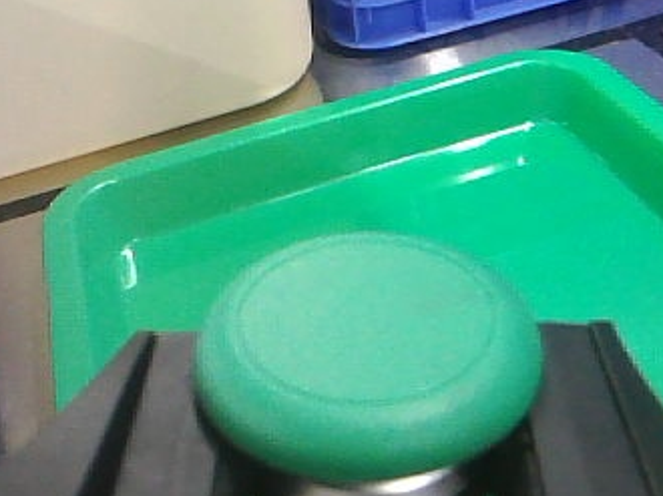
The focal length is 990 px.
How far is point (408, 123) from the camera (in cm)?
46.7
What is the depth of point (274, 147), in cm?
45.1
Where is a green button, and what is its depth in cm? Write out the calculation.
Position in the image: (364, 356)
Edge pixels: (195, 377), (536, 335)
Size in pixels = √((536 - 195)² + (377 - 335)²) = 344 px
True size ≈ 3.7 cm
Depth = focal length × true size / size in pixels = 990 × 3.7 / 344 = 10.6 cm
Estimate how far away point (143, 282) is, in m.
0.418
